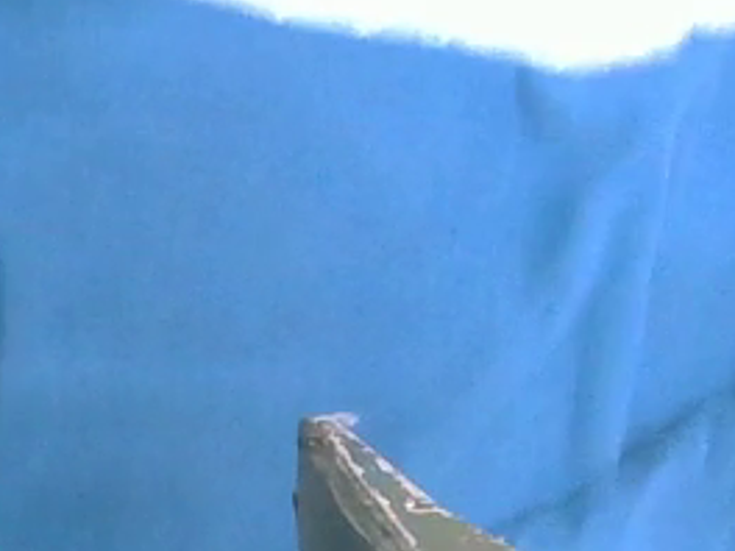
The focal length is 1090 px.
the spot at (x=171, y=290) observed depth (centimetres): 30.8
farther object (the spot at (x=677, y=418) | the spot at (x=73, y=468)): spot at (x=677, y=418)
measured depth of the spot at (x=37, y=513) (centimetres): 28.0
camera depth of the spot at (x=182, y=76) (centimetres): 31.6
